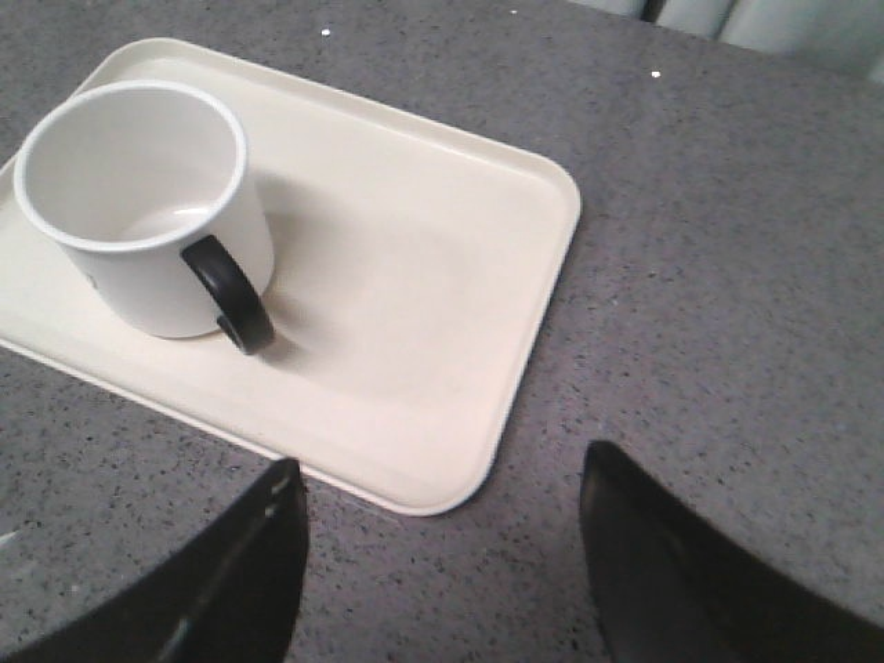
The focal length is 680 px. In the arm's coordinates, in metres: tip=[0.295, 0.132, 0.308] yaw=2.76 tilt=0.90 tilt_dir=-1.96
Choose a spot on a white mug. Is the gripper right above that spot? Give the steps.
White mug: at (133, 176)
Spot straight below the gripper: (454, 636)
Error right in the picture ≈ -0.150 m
Error up in the picture ≈ 0.196 m
Picture right, in the arm's axes = (cos(yaw), sin(yaw)) = (cos(2.76), sin(2.76)) = (-0.928, 0.372)
Picture up, in the arm's axes = (-sin(yaw), cos(yaw)) = (-0.372, -0.928)
Move = error right × picture right + error up × picture up = -0.150 × (-0.928, 0.372) + 0.196 × (-0.372, -0.928) = (0.066, -0.238) m
Target = tip + move = (0.295, 0.132) + (0.066, -0.238) = (0.361, -0.106) m
Length of the move = √(0.066² + (-0.238)²) = 0.247 m
Lined up (within 0.02 m)? 0.247 ≥ 0.02, so no
